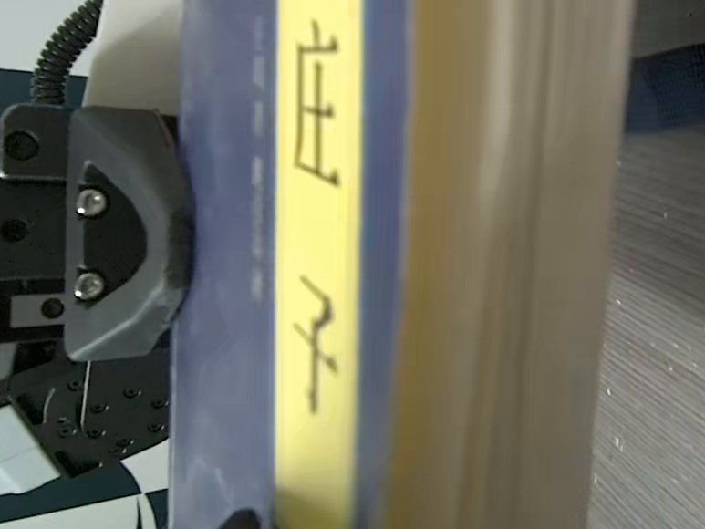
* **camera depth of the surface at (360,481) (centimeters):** 6.7
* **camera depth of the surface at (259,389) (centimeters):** 10.1
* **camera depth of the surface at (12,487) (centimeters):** 32.8
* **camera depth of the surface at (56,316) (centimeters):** 21.3
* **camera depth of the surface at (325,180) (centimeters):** 7.2
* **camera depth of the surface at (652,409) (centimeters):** 20.8
